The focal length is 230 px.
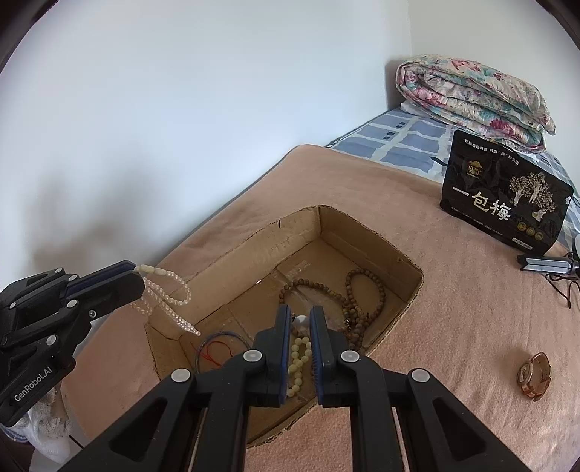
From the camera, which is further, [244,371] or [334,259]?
[334,259]

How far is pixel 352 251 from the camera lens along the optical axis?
0.287m

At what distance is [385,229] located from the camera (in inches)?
13.15

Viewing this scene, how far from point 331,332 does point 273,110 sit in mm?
472

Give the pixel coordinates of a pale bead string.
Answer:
[166, 299]

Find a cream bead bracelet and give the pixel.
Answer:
(300, 362)

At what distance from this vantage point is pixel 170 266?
1.107ft

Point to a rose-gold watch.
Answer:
(535, 375)

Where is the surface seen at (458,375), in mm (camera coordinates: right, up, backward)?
(182, -147, -165)

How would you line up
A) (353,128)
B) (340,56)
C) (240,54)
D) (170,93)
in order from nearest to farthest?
1. (170,93)
2. (240,54)
3. (340,56)
4. (353,128)

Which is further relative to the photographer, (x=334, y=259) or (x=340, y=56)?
(x=340, y=56)

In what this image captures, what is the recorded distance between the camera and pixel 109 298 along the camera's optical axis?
0.096 meters

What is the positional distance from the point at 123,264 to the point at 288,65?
50.2 centimetres

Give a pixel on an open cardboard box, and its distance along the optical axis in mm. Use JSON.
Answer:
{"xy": [411, 267], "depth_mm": 209}

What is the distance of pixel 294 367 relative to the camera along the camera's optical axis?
20.6cm

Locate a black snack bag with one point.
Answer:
(505, 207)

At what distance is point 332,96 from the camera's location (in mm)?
570

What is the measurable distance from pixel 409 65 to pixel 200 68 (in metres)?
0.836

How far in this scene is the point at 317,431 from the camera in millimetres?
161

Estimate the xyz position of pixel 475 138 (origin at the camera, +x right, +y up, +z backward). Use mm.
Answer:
(274, 151, -240)

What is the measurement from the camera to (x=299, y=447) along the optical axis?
0.150 metres

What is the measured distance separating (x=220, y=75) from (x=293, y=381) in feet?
1.502

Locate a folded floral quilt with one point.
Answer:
(475,97)
